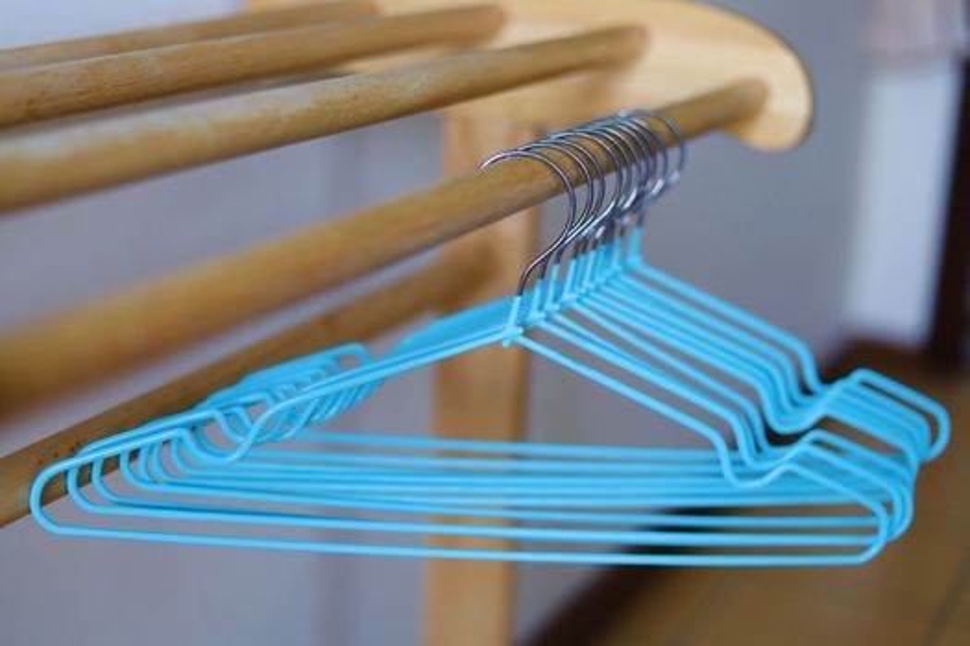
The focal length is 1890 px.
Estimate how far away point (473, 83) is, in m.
0.90
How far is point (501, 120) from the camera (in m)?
1.16
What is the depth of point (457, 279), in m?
1.17
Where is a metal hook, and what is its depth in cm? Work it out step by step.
Location: (569, 200)
Edges: (523, 292), (536, 154)
Size in pixels = √((536 - 523)² + (292 - 154)²) = 139 px
Actual size ≈ 6.3 cm
Distance from the camera = focal length · actual size / size in pixels = 1890 · 6.3 / 139 = 85.7 cm
